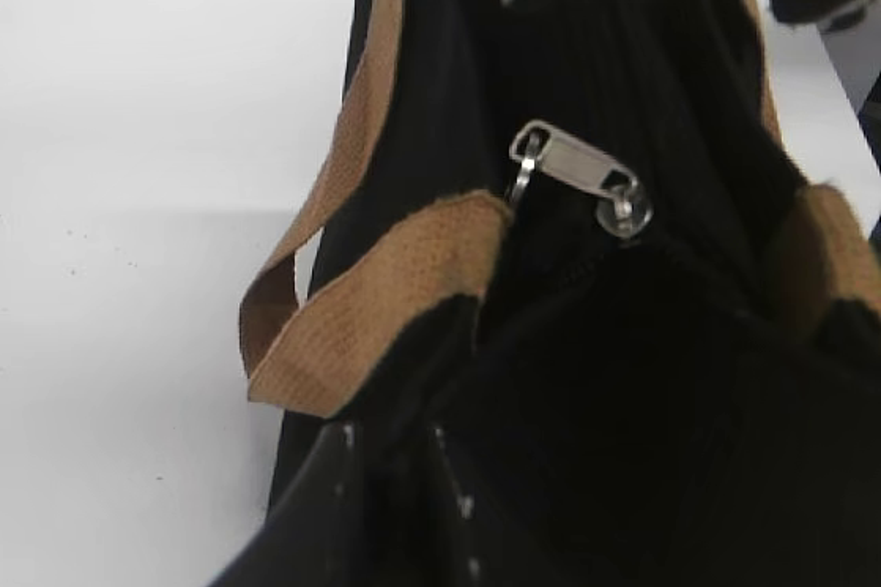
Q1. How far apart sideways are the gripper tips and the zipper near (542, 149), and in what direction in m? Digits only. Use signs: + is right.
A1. 0.026

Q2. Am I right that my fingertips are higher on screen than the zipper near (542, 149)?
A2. no

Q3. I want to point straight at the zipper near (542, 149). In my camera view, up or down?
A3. up

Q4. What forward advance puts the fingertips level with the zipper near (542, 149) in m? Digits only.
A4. 0.037

